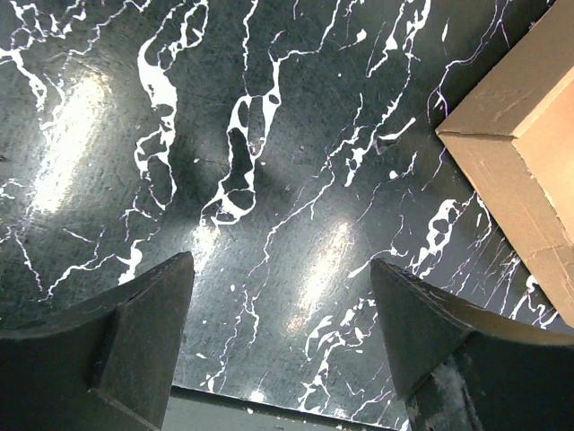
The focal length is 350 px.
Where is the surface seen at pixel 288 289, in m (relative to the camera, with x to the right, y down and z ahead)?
(0.000, 0.049, 0.244)

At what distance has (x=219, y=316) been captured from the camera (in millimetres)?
234

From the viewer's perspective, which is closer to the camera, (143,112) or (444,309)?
(444,309)

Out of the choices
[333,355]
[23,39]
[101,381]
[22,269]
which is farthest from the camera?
[333,355]

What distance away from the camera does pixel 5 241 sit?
0.185 meters

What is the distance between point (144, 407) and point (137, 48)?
0.165m

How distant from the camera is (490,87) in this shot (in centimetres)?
22.4

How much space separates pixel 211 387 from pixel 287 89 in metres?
0.209

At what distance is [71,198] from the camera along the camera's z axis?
18.8 cm

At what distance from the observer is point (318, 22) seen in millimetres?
199

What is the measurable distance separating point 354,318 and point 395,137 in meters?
0.136

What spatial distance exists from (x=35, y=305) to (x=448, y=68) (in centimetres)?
29.5

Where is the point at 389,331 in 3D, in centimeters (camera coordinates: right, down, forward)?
(3.6, 4.0, 12.3)

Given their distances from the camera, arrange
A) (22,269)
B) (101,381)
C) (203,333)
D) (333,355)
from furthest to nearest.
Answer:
(333,355)
(203,333)
(22,269)
(101,381)

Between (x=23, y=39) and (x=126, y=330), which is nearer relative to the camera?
(x=126, y=330)

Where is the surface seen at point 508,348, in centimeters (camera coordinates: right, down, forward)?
(3.7, 2.2, 5.9)

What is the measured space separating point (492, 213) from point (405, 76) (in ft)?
0.426

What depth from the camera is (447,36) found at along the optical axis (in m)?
0.224

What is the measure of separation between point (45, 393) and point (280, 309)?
19.2 cm

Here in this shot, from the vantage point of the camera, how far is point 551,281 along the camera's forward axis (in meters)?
0.288

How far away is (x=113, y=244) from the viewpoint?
0.201m

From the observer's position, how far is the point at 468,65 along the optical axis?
0.768 ft

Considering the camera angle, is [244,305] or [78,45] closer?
[78,45]
